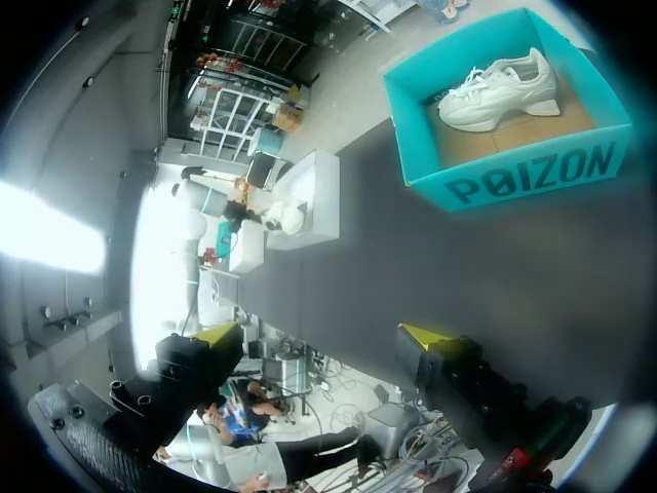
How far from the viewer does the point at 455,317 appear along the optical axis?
1.114 feet

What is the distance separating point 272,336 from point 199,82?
381.9cm

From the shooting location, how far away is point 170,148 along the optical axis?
3.813 m

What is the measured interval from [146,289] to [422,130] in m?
4.800

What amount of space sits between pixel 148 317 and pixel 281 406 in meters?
3.111

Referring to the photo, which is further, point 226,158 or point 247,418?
point 226,158

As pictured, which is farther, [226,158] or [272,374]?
[226,158]

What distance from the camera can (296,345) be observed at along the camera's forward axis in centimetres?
213.8

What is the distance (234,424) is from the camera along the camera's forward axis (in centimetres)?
184.3

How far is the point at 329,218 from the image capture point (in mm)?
657

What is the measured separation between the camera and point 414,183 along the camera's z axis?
0.920 ft

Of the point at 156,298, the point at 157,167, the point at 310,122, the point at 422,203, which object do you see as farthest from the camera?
the point at 157,167

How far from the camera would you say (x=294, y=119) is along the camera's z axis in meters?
2.896

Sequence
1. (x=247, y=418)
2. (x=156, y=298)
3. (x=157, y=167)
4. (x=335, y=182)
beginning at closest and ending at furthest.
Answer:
(x=335, y=182) → (x=247, y=418) → (x=156, y=298) → (x=157, y=167)

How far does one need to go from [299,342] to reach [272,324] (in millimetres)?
1220

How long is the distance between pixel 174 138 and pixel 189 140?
0.436 meters

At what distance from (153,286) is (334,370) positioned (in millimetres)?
3819

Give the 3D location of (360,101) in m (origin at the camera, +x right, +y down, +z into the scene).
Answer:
(0.398, -1.494, 1.819)

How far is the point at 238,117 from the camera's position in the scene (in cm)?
342.3

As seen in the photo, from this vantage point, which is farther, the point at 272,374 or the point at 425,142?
the point at 272,374

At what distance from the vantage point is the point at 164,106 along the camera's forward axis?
2779mm

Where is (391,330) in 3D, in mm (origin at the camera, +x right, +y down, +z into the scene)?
(164, 193, 464)

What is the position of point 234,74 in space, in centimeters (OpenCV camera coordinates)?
(-128.0, -254.4, 223.0)
